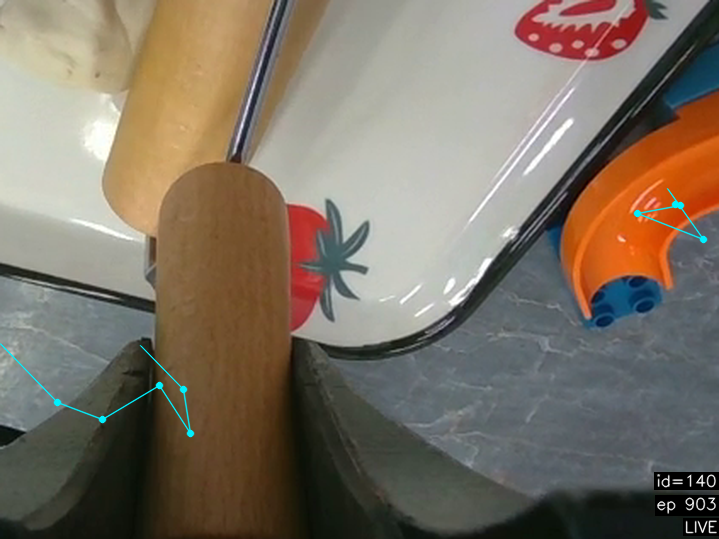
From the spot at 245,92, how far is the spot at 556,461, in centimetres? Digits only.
33.0
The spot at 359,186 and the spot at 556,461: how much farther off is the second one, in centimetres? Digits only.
15.9
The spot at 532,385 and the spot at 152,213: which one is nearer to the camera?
spot at 152,213
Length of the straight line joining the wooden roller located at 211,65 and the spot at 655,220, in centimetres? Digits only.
16.4
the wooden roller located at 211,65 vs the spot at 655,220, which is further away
spot at 655,220
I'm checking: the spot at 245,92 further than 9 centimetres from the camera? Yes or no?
Yes.
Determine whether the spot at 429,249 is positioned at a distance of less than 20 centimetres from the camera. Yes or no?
No.
